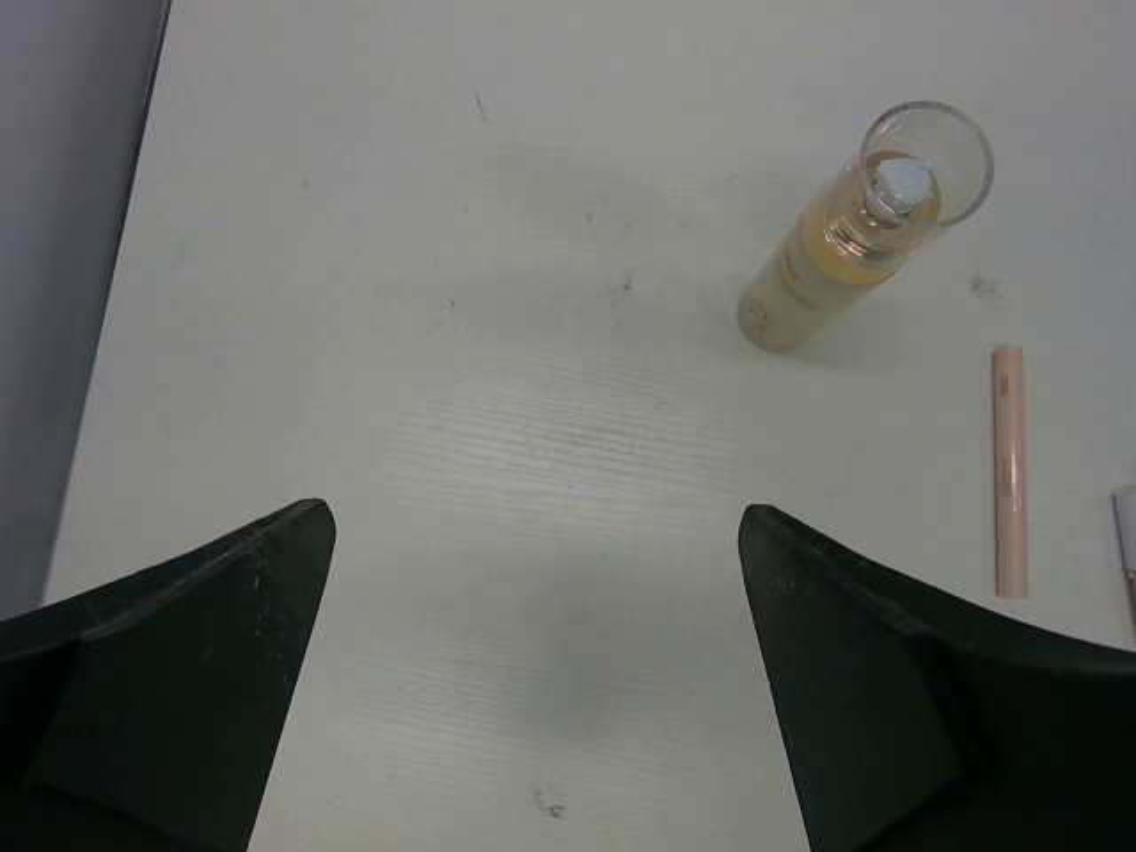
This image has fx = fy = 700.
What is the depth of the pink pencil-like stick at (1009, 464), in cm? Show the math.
Real span ≈ 13.0 cm
Endpoints: (1008, 346), (1012, 597)
Apparent span = sqrt((1012 - 1008)^2 + (597 - 346)^2) = 251 px
Depth = focal length * real span / apparent span = 700 * 13.0 / 251 = 36.3 cm
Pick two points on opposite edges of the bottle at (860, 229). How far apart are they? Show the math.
Real span ≈ 3.9 cm
Endpoints: (827, 186), (893, 272)
Apparent span = sqrt((893 - 827)^2 + (272 - 186)^2) = 108 px
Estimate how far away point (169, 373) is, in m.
0.378
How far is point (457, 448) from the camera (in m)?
0.368
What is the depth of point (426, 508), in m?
0.365
